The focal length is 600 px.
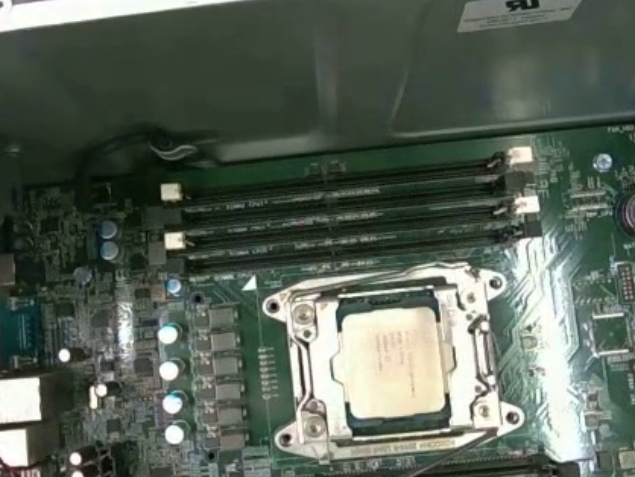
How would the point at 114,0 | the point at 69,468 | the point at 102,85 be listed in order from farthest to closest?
the point at 69,468 > the point at 102,85 > the point at 114,0

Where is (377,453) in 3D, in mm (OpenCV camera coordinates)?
(25, 89, 246)

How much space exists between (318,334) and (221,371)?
1.69 inches

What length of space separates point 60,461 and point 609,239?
0.827 feet

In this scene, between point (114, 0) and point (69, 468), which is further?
point (69, 468)

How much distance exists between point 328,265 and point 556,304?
9.7 cm

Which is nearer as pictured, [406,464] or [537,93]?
[537,93]

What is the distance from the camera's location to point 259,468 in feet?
0.81

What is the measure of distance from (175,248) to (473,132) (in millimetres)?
135

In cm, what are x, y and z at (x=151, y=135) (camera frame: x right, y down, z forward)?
(-6.3, -3.8, 22.6)

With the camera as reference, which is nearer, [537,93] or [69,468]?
[537,93]

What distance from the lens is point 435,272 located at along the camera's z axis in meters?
0.25

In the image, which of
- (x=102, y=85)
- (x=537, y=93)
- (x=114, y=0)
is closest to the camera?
(x=114, y=0)

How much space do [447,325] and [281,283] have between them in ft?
0.23

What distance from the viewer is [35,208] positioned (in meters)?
0.27

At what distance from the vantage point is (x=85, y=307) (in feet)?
0.85

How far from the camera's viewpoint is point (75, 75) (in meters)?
0.17

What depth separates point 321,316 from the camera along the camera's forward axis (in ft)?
0.82

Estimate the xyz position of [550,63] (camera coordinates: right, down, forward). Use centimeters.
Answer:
(7.4, -5.6, 19.4)

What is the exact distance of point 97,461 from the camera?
23.8 centimetres

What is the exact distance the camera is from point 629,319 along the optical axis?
25.1cm

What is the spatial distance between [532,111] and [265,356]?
0.15 m

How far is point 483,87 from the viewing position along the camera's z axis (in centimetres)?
21.0
